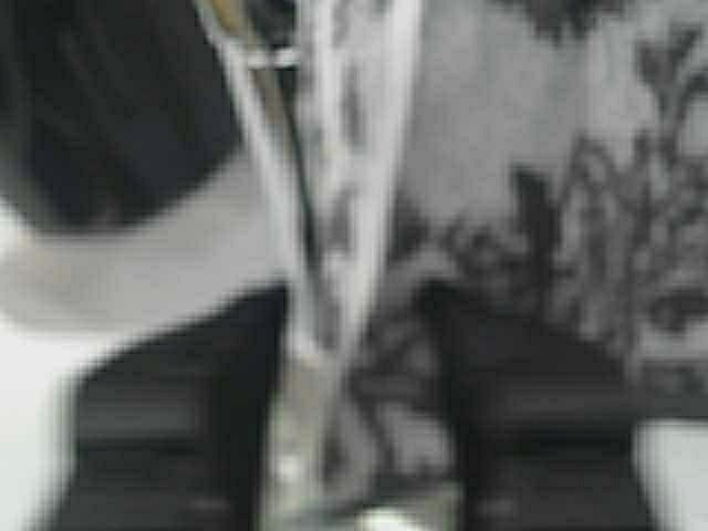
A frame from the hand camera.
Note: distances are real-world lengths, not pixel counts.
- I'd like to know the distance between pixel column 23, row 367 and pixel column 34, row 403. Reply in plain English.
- The direct distance between pixel column 23, row 367 and pixel column 34, row 403 works out to 2.3 cm.
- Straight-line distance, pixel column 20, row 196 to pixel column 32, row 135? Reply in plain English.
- Pixel column 20, row 196 and pixel column 32, row 135 sit about 3.0 cm from each other.
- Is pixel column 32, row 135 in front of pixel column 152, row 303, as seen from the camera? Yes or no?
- yes
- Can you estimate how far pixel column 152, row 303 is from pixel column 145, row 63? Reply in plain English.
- From pixel column 145, row 63 to pixel column 152, row 303 it is 16.6 cm.
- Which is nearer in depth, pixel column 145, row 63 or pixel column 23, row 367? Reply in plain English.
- Between pixel column 145, row 63 and pixel column 23, row 367, the one that comes first in depth is pixel column 145, row 63.
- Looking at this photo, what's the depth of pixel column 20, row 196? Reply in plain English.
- The distance between the lens and pixel column 20, row 196 is 30.1 cm.
